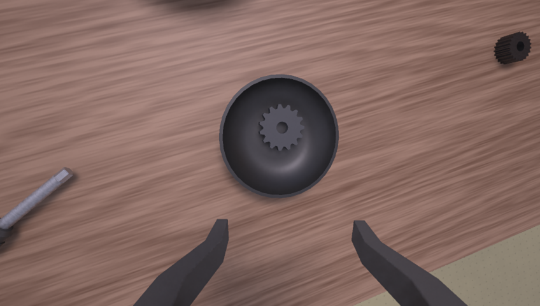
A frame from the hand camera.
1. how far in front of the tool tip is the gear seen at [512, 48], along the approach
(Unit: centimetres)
Counting only the direction the gripper points, the gear seen at [512, 48] is ahead of the jaw tips by 20.2 cm.
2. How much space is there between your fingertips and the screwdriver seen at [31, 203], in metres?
Right now, the screwdriver seen at [31, 203] is 0.216 m from the gripper tips.
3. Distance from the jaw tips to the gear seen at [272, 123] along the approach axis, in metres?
The forward distance from the fingertips along the gripper's axis to the gear seen at [272, 123] is 0.129 m.
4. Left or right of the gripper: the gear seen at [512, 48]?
To center on the gear seen at [512, 48], the arm must translate right.
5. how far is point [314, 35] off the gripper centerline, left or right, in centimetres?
The left/right displacement of point [314, 35] relative to the tool tip is 3.2 cm right.
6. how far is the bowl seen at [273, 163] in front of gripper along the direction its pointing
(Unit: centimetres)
The approach-axis offset between the TCP and the bowl seen at [273, 163] is 12.8 cm.
